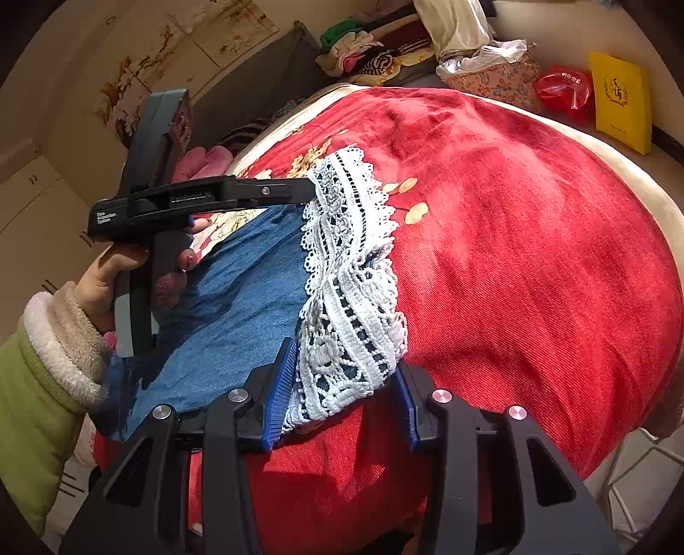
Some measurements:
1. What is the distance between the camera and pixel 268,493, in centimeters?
10.5
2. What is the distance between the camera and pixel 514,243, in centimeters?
10.3
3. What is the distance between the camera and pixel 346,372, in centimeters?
10.6
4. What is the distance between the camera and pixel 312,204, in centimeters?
20.2
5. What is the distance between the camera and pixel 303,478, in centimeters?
10.3
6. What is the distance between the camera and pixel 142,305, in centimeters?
16.7
